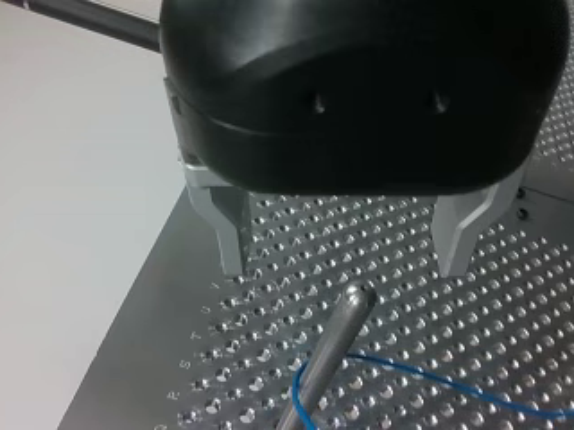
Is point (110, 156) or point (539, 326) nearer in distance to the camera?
point (539, 326)

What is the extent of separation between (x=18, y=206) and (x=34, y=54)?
203 millimetres

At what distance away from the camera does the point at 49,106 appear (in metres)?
0.46

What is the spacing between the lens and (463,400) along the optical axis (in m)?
0.35

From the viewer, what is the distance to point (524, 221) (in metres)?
0.48

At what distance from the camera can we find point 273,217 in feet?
1.39

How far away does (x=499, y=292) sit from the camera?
41.7 centimetres

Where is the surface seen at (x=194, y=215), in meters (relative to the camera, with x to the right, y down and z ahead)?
(-0.068, 0.001, 0.402)

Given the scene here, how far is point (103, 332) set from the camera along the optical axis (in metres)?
0.33

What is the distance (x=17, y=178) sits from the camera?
396mm

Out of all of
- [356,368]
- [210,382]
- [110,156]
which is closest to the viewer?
[210,382]

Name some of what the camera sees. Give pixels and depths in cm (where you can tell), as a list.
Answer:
- cable (460, 387)
- upright metal post (332, 346): 20.2 cm

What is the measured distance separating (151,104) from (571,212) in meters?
0.40

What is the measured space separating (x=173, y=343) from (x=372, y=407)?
127 millimetres

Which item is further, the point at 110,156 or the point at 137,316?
the point at 110,156

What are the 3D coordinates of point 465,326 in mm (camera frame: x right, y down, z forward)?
(128, 81, 386)

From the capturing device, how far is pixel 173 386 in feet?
1.02

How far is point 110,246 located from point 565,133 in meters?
0.51
